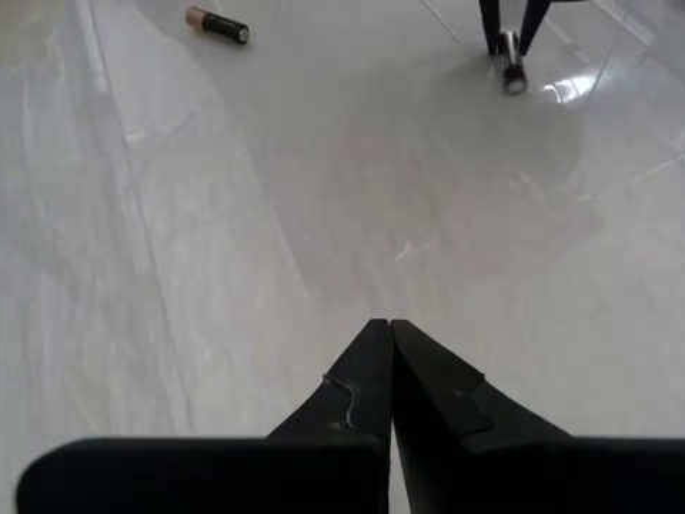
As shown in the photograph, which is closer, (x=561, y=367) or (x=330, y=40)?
(x=561, y=367)

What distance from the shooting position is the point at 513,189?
262mm

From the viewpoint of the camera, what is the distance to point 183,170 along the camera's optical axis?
278 millimetres

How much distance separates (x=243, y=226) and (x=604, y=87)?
0.25 m

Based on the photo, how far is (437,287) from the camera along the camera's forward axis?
23.3 cm

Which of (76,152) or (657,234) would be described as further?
(76,152)

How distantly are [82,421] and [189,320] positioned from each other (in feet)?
0.21

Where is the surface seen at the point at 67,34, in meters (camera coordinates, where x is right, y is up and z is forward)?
(-0.210, 0.170, 0.352)

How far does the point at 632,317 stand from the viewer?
22.0 centimetres

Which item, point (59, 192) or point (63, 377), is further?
point (59, 192)

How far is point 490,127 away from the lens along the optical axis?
28.7 cm

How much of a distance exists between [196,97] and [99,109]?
65 mm

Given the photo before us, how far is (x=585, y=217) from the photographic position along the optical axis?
25.0cm

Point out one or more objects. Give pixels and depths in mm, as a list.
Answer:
- battery [510, 77]: 307 mm

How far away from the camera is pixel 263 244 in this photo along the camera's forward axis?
25.0 cm

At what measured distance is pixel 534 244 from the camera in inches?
9.57

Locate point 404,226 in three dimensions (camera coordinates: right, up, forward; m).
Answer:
(0.034, 0.017, 0.252)

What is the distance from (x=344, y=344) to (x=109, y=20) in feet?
1.06
